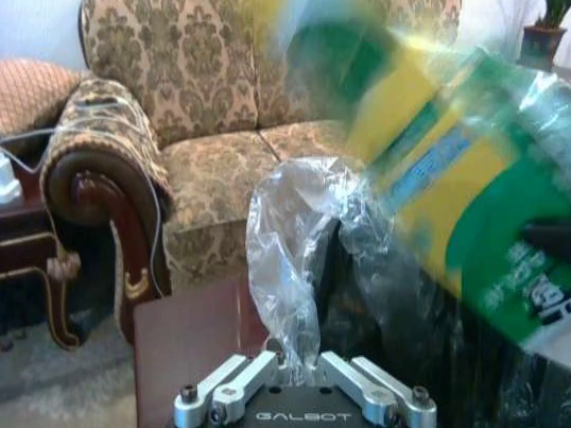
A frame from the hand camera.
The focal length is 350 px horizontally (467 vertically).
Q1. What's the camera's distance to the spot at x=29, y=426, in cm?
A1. Around 109.4cm.

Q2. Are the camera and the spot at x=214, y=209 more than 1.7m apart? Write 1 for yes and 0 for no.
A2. 0

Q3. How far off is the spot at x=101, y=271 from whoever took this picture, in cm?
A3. Looks like 124.1cm.

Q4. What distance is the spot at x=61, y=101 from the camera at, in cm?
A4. It's roughly 136.3cm from the lens.

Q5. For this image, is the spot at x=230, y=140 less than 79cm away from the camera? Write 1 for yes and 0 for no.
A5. 0

